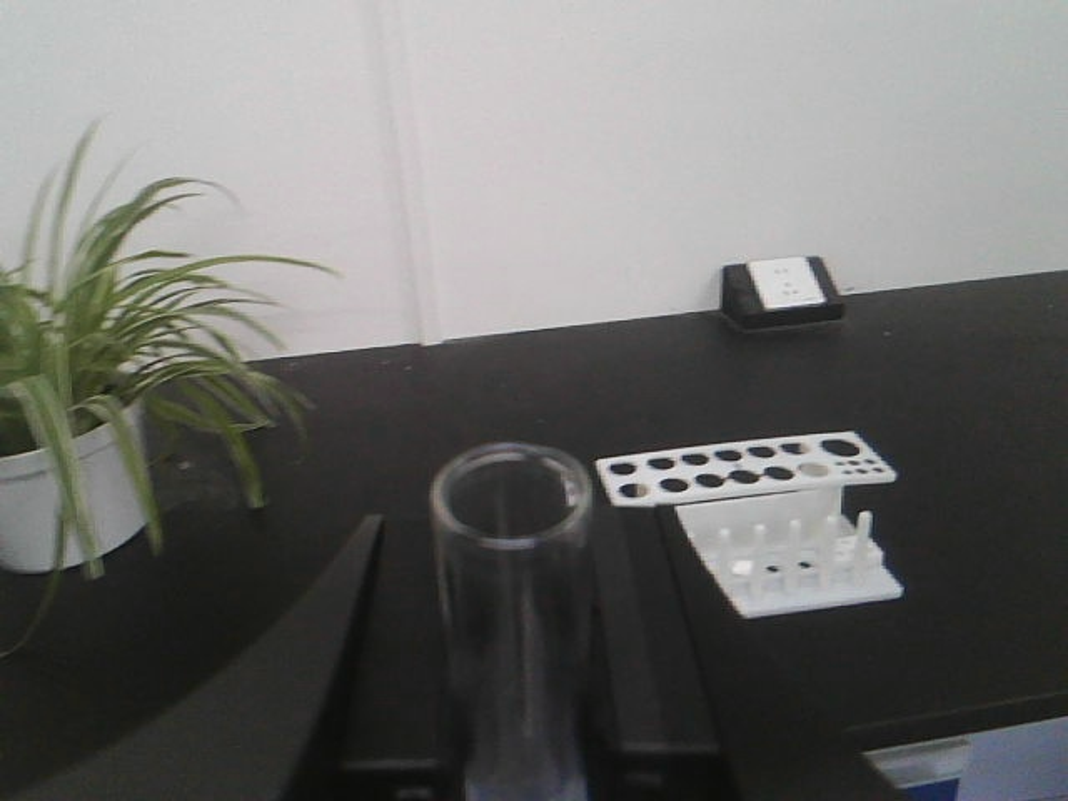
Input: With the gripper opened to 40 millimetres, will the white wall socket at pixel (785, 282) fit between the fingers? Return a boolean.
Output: false
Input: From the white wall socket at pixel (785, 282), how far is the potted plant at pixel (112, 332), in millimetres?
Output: 857 millimetres
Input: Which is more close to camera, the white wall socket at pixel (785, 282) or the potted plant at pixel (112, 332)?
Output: the potted plant
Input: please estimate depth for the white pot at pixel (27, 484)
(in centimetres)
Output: 68.1 centimetres
